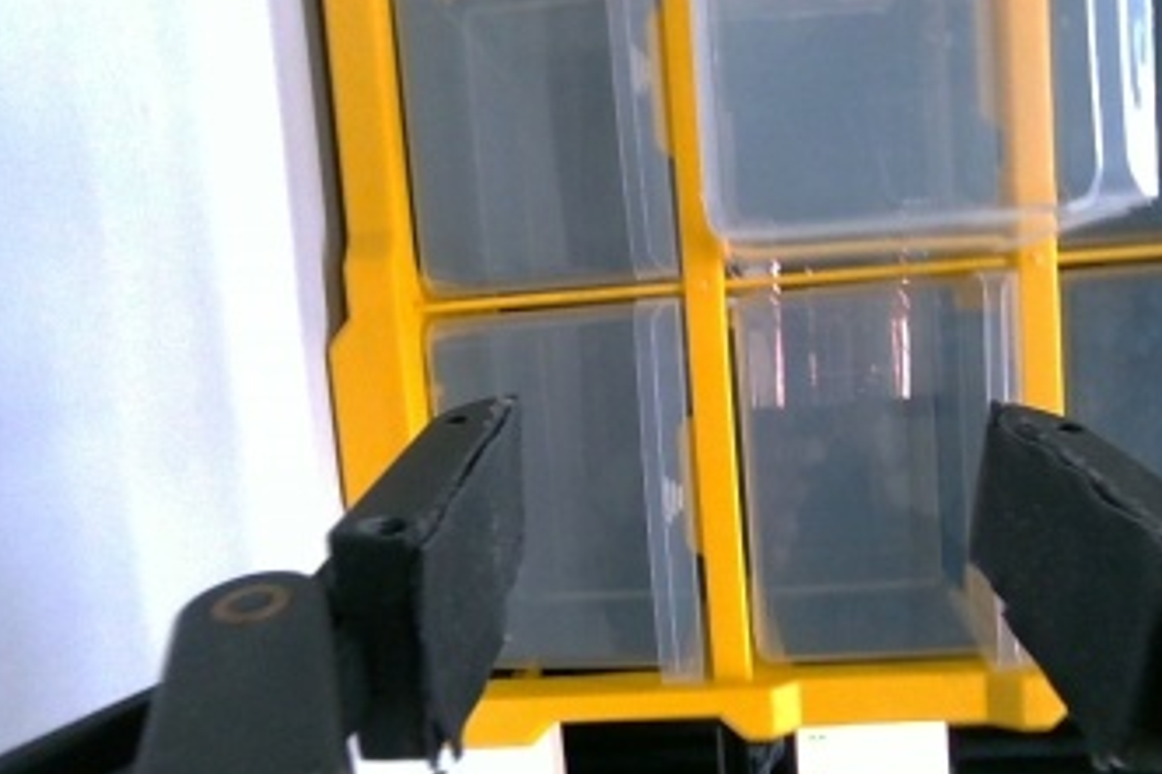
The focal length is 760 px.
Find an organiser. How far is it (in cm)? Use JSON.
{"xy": [589, 365], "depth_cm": 23.3}
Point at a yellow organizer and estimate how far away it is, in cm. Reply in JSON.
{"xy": [764, 698], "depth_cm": 22.4}
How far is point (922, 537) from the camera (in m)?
0.228
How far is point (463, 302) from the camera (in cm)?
23.2
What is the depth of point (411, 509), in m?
0.073
